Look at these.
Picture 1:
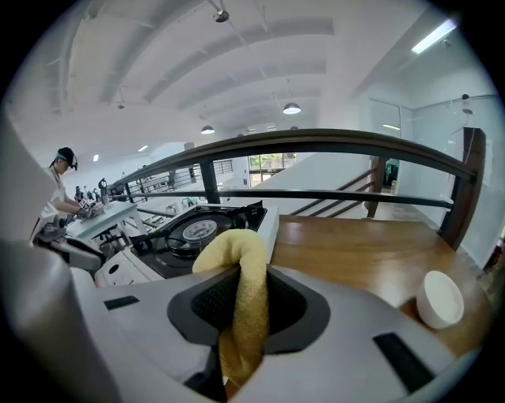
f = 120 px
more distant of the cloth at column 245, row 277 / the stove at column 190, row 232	The stove.
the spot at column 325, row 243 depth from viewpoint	251 mm.
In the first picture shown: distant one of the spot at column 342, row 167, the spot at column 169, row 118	The spot at column 169, row 118.
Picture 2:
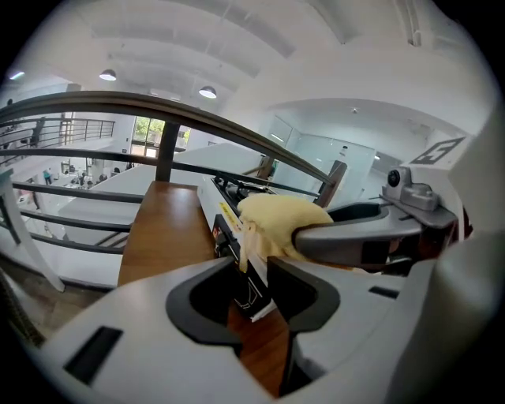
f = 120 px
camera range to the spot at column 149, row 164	385 mm.
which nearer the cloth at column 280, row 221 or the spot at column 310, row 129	The cloth at column 280, row 221.
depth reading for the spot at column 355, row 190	2511 mm.
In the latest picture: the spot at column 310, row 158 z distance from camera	3678 mm.
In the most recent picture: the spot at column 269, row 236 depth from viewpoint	97 mm.
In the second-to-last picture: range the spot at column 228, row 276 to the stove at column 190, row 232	163 mm.
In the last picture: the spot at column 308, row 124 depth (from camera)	3579 mm.
